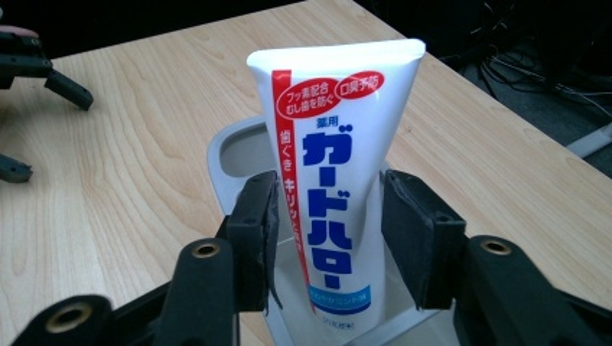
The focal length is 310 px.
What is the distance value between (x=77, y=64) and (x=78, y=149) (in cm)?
14.3

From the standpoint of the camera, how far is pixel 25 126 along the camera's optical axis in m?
0.303

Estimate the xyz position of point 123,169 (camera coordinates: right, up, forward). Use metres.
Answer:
(-0.162, 0.003, 0.278)

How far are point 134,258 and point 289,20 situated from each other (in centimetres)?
37.7

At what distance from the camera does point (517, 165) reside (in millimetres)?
307

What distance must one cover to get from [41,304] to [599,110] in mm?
1992

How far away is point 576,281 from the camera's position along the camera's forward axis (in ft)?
0.777

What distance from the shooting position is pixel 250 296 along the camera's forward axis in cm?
7.4

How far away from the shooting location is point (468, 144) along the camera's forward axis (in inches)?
12.59

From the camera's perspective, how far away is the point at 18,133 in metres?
0.298

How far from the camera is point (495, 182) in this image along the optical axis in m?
0.292

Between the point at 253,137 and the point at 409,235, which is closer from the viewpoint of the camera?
the point at 409,235

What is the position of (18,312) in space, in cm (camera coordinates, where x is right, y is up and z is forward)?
(-18.8, -9.1, 20.4)

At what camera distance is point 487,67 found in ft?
5.213

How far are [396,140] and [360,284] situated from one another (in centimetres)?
23.9

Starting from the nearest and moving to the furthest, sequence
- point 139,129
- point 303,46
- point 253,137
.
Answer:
1. point 253,137
2. point 139,129
3. point 303,46
